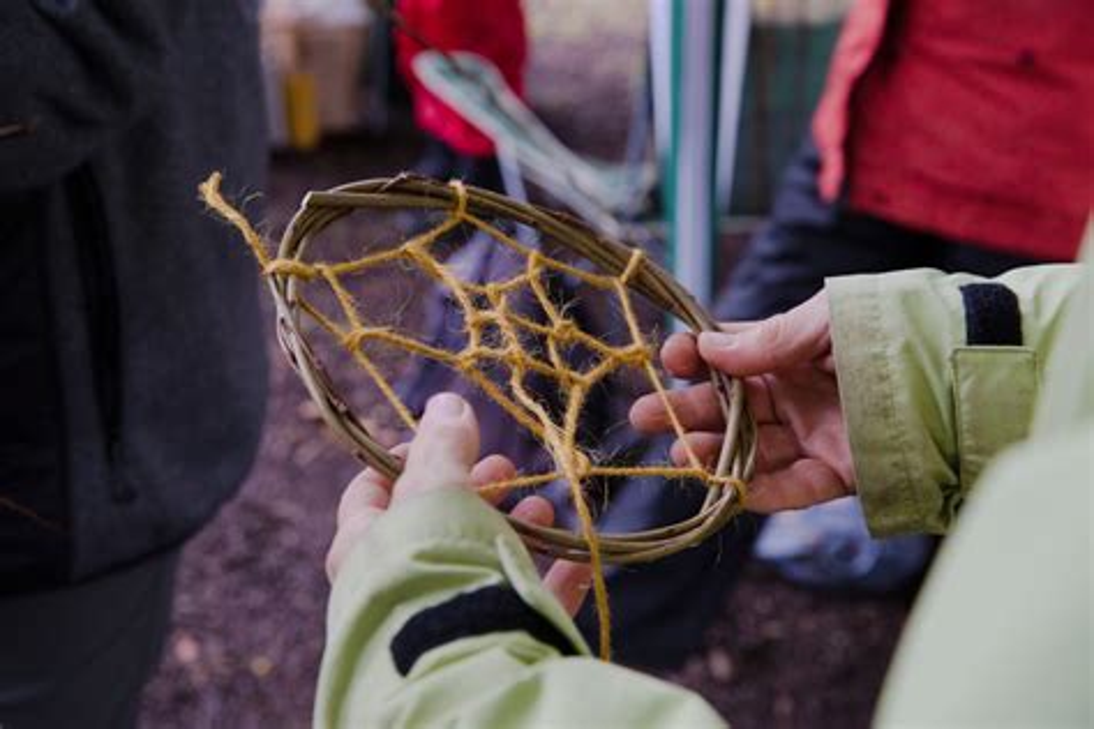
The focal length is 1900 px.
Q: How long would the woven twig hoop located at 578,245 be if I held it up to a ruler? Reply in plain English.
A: The length of the woven twig hoop located at 578,245 is about 21.8 cm.
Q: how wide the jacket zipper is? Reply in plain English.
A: The true width of the jacket zipper is 1.5 cm.
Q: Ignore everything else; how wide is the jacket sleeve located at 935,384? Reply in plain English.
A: The breadth of the jacket sleeve located at 935,384 is about 11.9 cm.
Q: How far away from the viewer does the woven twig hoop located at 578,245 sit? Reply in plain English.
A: The distance between the camera and the woven twig hoop located at 578,245 comes out to 84.8 cm.
